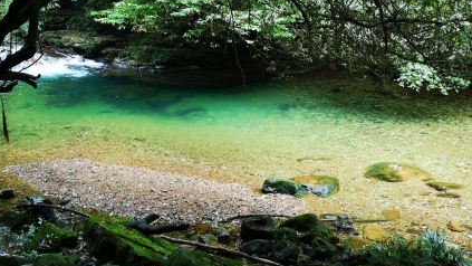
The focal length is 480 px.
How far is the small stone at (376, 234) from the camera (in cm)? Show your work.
Edges: (362, 231), (389, 234)
True span: about 37.3 cm
Apparent span = sqrt((389 - 362)^2 + (234 - 231)^2) = 27 px
Depth = focal length * true span / apparent span = 480 * 37.3 / 27 = 663.1 cm
